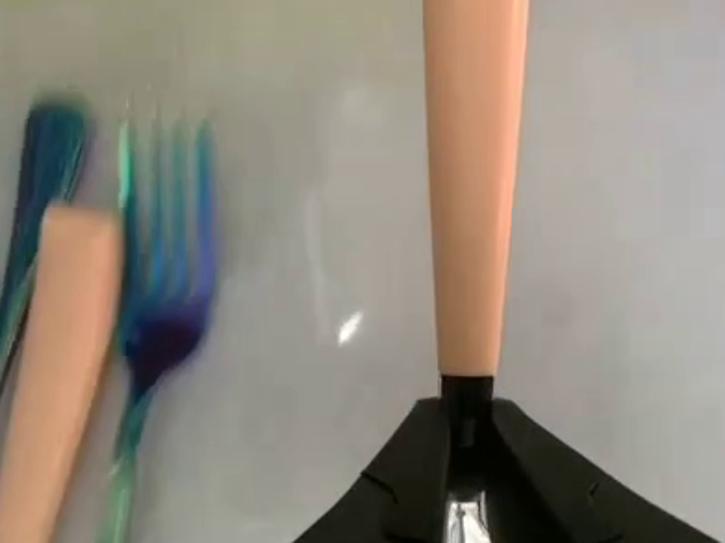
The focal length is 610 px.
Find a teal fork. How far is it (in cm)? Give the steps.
Pixel: (169, 284)
Opposite edges: (116, 336), (202, 340)
Span in the image = √((202 - 116)² + (340 - 336)²) = 86 px
True span ≈ 2.2 cm
Distance from the camera = focal length · true span / span in the image = 610 · 2.2 / 86 = 15.6 cm
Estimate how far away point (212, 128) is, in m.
0.167
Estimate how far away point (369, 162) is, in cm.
16.7
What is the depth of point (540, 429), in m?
0.092
